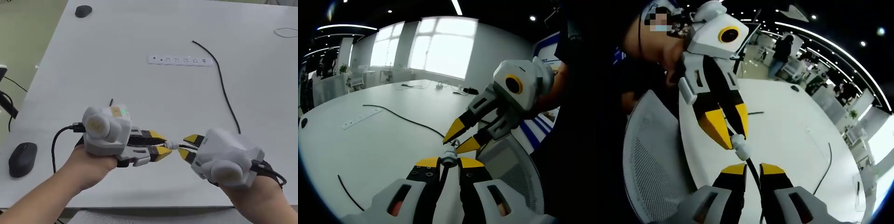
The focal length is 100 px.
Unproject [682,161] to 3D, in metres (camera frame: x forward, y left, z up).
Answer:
(0.215, 0.193, -0.133)

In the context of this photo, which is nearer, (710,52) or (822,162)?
(710,52)

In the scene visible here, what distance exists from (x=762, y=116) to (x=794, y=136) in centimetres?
18.6

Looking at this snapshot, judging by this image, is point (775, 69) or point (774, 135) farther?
point (775, 69)

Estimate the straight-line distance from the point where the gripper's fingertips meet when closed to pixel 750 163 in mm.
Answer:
12

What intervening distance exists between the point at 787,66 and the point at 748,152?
2985 mm

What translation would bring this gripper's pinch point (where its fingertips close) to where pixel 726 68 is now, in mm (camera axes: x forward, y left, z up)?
(5, 38, 132)

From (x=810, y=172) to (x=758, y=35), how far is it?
6122mm

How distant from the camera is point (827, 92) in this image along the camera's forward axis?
0.850m

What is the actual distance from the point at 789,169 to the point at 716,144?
27.6 centimetres

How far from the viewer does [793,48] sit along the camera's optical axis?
3993 millimetres

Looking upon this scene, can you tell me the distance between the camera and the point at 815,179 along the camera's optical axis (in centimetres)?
29.6

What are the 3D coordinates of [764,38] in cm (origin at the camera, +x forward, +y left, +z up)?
(415.9, -82.9, 425.0)

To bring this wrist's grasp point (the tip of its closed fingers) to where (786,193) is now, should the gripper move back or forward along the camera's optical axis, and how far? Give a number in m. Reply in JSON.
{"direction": "back", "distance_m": 0.080}

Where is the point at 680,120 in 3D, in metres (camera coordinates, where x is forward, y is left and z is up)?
(0.292, 0.247, -0.017)

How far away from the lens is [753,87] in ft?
2.006

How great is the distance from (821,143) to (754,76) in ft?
8.221

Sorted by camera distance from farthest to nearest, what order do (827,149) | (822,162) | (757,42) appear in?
(757,42) > (827,149) > (822,162)

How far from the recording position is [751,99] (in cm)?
50.8

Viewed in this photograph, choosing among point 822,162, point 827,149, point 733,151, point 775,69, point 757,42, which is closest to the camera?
point 733,151

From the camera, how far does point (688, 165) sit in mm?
218

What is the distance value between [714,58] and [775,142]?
0.352 m

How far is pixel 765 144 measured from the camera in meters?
0.353

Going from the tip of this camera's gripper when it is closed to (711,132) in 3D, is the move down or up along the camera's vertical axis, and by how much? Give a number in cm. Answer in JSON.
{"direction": "up", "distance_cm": 4.4}

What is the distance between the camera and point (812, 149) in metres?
0.417

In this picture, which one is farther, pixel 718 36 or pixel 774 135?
pixel 774 135

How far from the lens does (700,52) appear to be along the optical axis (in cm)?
9.4
